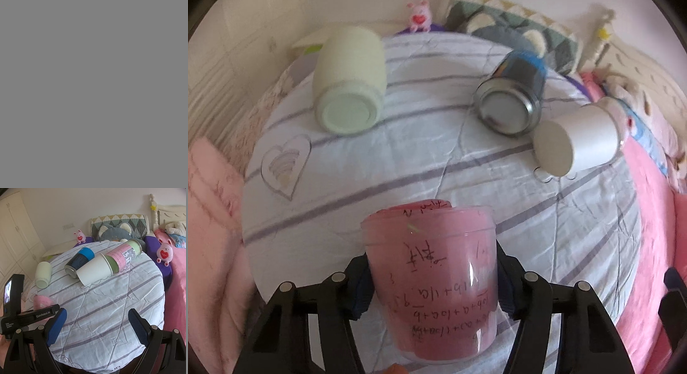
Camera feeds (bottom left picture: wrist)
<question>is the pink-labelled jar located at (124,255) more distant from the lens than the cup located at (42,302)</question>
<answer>yes</answer>
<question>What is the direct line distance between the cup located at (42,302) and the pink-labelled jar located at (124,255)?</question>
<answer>25.2 cm</answer>
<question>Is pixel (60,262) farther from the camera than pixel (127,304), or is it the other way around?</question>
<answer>pixel (60,262)</answer>
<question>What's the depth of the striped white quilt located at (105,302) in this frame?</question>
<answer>20.6 cm</answer>
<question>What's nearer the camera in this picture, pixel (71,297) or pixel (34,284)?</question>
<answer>pixel (71,297)</answer>
